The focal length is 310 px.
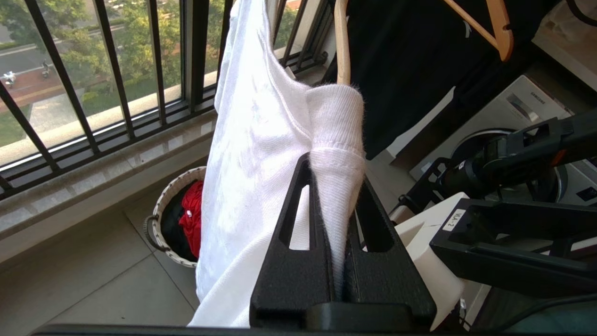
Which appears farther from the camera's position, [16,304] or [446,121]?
[446,121]

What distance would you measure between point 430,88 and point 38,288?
4.779ft

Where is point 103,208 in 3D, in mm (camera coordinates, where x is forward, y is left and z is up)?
(1174, 756, -157)

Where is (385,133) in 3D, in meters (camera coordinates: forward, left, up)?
(1.078, -0.306, 0.121)

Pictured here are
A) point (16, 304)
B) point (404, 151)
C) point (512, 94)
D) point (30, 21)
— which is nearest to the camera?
point (30, 21)

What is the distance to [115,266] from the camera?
45.76 inches

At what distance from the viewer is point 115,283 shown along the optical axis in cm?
113.1

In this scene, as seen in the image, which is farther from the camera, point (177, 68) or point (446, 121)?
point (446, 121)

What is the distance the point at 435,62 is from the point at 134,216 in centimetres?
126.2

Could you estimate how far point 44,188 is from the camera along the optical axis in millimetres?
983

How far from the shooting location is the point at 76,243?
1158mm

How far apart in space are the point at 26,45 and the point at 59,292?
81.9 centimetres

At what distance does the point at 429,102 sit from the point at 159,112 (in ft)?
3.103

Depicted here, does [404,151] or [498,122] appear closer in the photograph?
[498,122]

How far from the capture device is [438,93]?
90.3cm

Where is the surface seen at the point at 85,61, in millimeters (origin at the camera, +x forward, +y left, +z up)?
(905, 633, 315)

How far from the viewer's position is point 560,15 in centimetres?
124.8

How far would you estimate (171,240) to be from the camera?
1043 mm

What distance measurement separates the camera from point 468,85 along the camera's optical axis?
2.821 ft

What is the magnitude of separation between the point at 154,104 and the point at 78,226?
1.788 feet

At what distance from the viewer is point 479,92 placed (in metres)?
0.848

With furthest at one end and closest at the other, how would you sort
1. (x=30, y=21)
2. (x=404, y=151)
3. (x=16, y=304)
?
(x=404, y=151) > (x=16, y=304) > (x=30, y=21)

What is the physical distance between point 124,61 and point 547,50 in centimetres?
164.8
